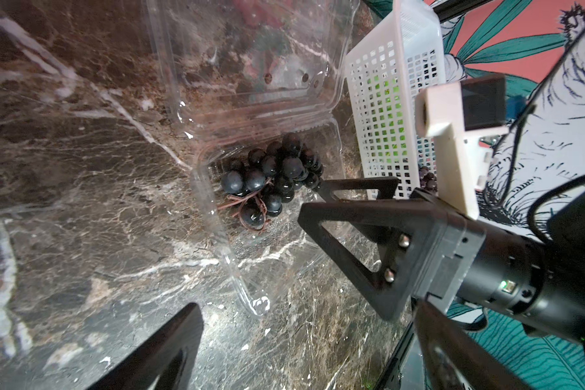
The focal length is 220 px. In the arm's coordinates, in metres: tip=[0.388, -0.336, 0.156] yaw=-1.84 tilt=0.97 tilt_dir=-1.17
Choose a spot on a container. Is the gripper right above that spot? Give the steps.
Container: pixel (250, 57)
Spot straight below the gripper: (185, 262)
Offset right in the image: about 0.055 m
Offset up in the image: about 0.191 m
Image right, in the arm's axes = (cos(yaw), sin(yaw)) = (cos(-1.84), sin(-1.84)) = (-0.266, -0.964)
Image up, in the arm's axes = (-sin(yaw), cos(yaw)) = (0.964, -0.266)
Move = offset right * image right + offset up * image up = 0.055 * (-0.266, -0.964) + 0.191 * (0.964, -0.266) = (0.169, -0.104) m
Target = tip + move = (0.388, -0.336) + (0.169, -0.104) = (0.557, -0.440) m
Length of the move = sqrt(0.169^2 + (-0.104)^2) = 0.198 m
Lined up (within 0.02 m)? 0.198 >= 0.02, so no
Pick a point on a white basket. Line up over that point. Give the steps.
White basket: pixel (395, 62)
Spot straight below the gripper: (185, 262)
Offset right in the image: about 0.213 m
Offset up in the image: about 0.220 m
Image right, in the arm's axes = (cos(yaw), sin(yaw)) = (cos(-1.84), sin(-1.84)) = (-0.266, -0.964)
Image up, in the arm's axes = (-sin(yaw), cos(yaw)) = (0.964, -0.266)
Move = offset right * image right + offset up * image up = 0.213 * (-0.266, -0.964) + 0.220 * (0.964, -0.266) = (0.155, -0.264) m
Target = tip + move = (0.388, -0.336) + (0.155, -0.264) = (0.543, -0.600) m
Length of the move = sqrt(0.155^2 + (-0.264)^2) = 0.306 m
Lined up to begin with (within 0.02 m)? 0.306 >= 0.02, so no
